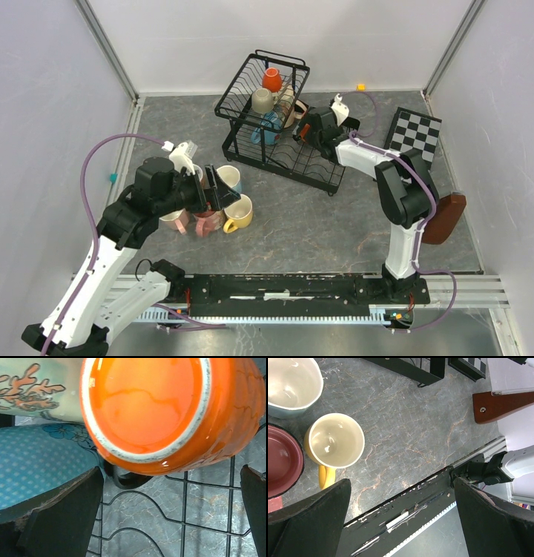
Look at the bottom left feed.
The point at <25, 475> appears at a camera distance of 0.182m.
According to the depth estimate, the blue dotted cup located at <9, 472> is 0.175m from the camera.
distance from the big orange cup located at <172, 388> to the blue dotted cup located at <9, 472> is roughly 0.128m
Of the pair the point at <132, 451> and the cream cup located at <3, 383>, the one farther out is the cream cup located at <3, 383>.
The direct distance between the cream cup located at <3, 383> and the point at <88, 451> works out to 0.084m.
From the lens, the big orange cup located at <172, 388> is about 0.101m away.
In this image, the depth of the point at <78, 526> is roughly 0.118m.
